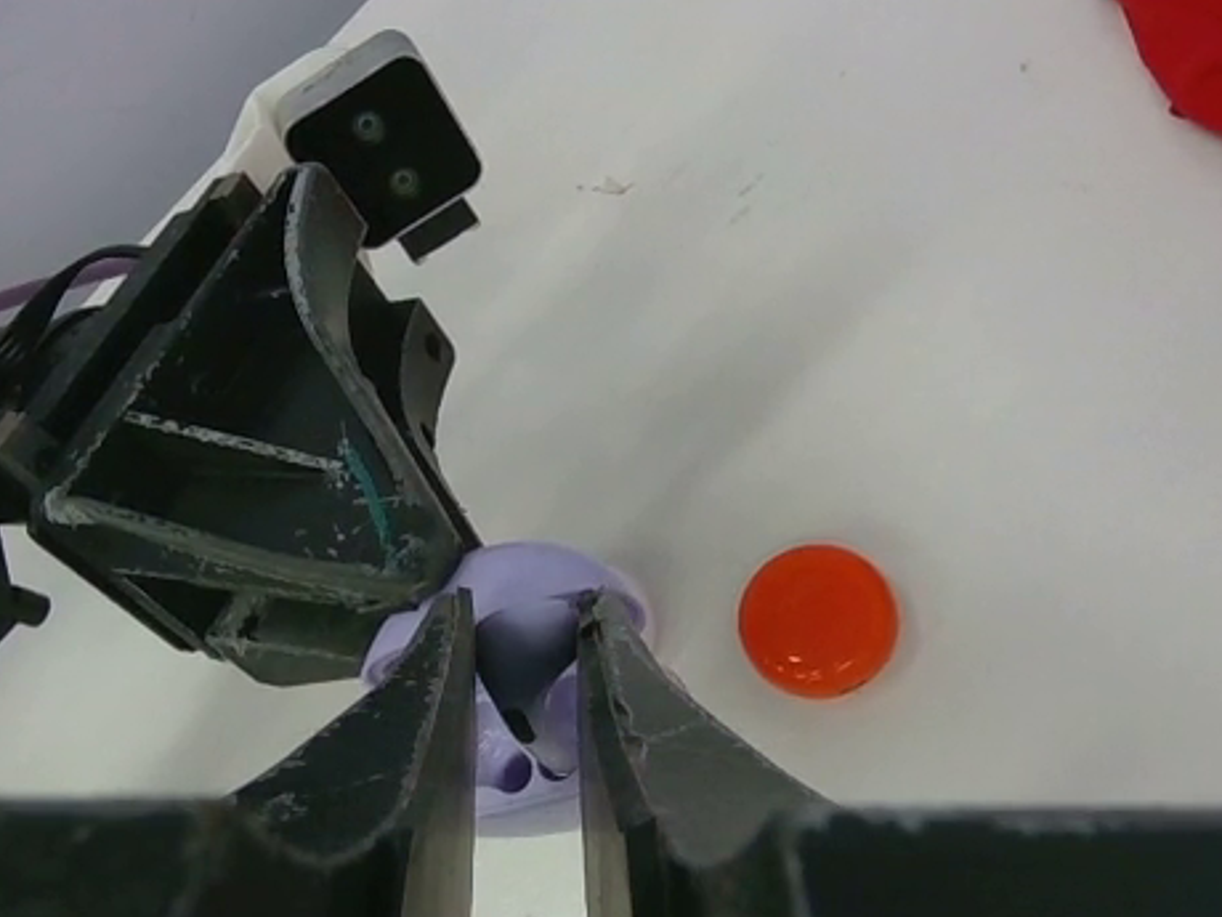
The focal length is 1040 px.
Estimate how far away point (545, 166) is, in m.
0.49
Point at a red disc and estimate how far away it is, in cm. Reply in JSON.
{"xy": [816, 620], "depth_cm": 31.7}
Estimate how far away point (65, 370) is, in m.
0.21
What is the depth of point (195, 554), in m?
0.18
